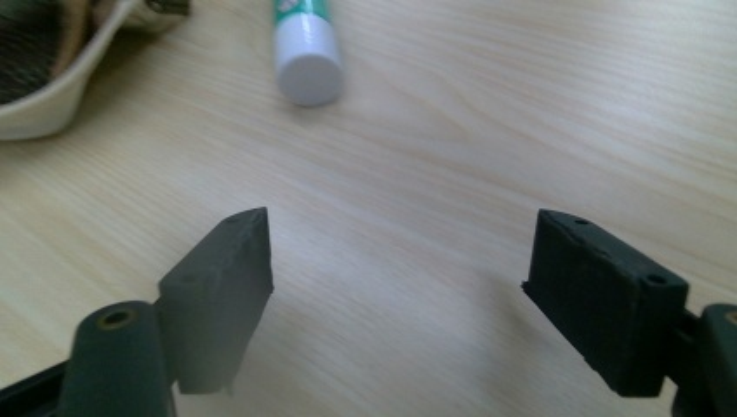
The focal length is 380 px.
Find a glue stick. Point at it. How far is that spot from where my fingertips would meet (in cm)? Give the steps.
Where the fingertips would meet: at (397, 230), depth ≈ 11.2 cm
Glue stick: at (305, 46), depth ≈ 14.0 cm
Forward = object depth - fingertip depth = 14.0 - 11.2 = 2.8 cm
Right of the fingertips ≈ -3.2 cm
Down from the fingertips ≈ -6.7 cm
Distance = sqrt(forward^2 + right^2 + down^2) = sqrt(2.8^2 + (-3.2)^2 + (-6.7)^2) = 7.9 cm
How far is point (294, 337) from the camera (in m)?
0.11
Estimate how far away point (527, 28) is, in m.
0.18
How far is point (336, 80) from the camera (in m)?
0.15
